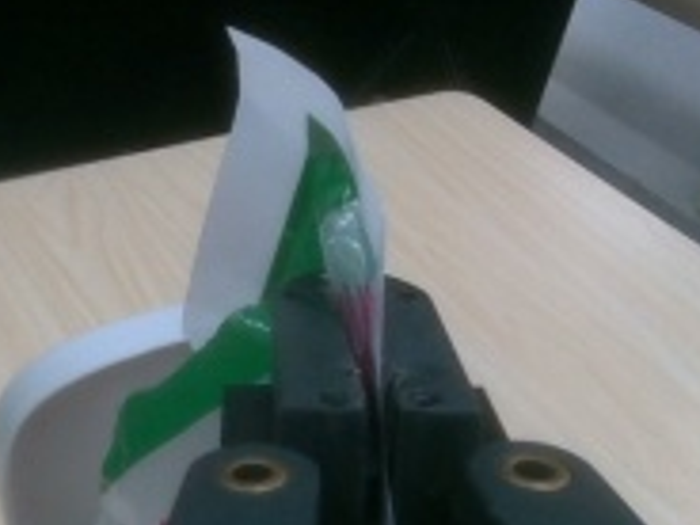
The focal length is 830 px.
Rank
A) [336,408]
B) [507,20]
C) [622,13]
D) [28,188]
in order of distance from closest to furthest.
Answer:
1. [336,408]
2. [28,188]
3. [507,20]
4. [622,13]

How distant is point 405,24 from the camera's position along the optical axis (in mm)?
1259

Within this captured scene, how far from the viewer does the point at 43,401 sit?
0.493 ft

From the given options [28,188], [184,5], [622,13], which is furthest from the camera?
[622,13]

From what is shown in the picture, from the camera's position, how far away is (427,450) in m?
0.078

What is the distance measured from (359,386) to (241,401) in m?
0.012

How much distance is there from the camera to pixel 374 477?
8.1cm

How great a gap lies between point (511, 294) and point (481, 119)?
0.675 ft

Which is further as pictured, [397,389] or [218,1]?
[218,1]

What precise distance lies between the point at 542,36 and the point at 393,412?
4.498 feet

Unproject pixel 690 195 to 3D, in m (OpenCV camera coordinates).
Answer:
(0.725, -0.142, 1.863)

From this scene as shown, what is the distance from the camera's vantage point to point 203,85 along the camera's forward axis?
1102 millimetres

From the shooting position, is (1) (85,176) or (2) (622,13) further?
(2) (622,13)

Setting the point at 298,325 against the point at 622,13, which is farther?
the point at 622,13

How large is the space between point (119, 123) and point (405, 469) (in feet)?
3.465

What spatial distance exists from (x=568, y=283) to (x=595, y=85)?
1.857 m

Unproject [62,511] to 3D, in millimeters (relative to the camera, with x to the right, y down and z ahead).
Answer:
(-62, 54, 171)

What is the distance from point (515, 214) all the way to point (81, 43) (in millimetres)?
655

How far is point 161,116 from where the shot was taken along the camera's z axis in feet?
3.596

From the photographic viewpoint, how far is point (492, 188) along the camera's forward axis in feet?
1.884

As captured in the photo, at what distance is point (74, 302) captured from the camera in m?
0.425

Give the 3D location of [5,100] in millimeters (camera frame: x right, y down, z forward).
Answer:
(-419, -197, 972)

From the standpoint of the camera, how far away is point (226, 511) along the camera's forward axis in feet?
0.209
